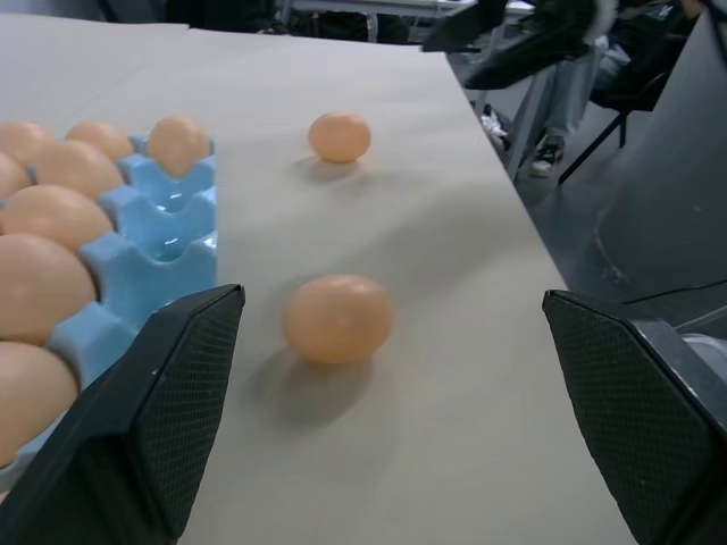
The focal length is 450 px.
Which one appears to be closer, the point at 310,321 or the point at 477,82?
the point at 310,321

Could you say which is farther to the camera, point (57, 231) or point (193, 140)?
point (193, 140)

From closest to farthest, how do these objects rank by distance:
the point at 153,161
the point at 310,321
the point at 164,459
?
the point at 164,459 → the point at 310,321 → the point at 153,161

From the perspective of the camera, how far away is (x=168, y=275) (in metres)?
0.206

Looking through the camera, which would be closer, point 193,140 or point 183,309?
point 183,309

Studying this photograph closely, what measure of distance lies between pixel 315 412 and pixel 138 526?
0.126 m

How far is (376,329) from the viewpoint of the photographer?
0.192 meters

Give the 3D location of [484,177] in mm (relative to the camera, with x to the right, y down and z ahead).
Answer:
(100, -80, 367)

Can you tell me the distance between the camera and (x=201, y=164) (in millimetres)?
290

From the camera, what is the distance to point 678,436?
6.2 centimetres

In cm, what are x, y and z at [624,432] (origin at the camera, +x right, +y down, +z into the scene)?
(4.3, 2.6, 7.3)

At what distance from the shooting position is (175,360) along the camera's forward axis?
67 mm

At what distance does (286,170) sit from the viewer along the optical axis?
359mm

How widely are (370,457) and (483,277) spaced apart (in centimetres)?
13.3

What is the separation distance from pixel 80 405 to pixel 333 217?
25.4 centimetres

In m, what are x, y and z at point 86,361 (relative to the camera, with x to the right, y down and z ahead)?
(-0.097, 0.031, 0.157)

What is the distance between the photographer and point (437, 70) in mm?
619

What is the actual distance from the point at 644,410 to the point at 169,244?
22.2 cm

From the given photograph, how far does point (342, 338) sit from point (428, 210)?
16.1 centimetres

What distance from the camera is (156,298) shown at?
199 millimetres

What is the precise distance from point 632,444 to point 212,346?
0.240 feet

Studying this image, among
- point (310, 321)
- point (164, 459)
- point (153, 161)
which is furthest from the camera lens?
point (153, 161)

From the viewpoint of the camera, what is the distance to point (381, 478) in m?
0.163
